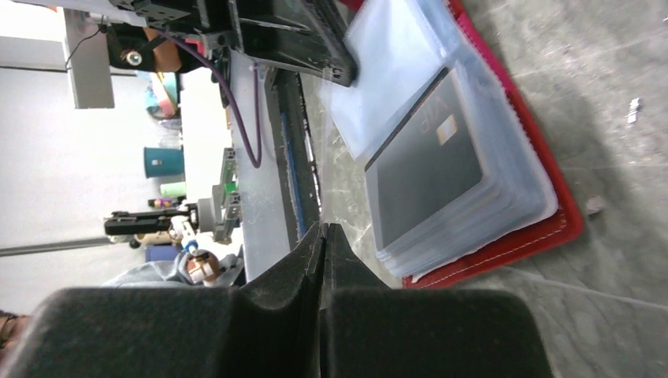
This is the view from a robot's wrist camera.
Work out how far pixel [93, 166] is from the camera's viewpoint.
2.54 m

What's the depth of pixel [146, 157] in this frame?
2.58 m

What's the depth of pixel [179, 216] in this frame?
1.06 m

